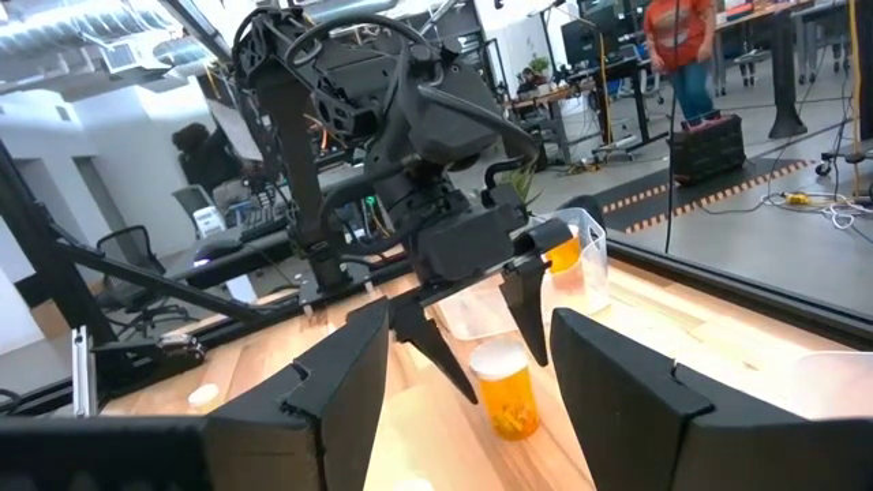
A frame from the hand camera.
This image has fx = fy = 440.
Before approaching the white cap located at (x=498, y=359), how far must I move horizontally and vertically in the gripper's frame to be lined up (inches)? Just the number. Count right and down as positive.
[1.5, 5.7]

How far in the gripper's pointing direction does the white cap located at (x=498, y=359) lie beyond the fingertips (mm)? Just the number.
192

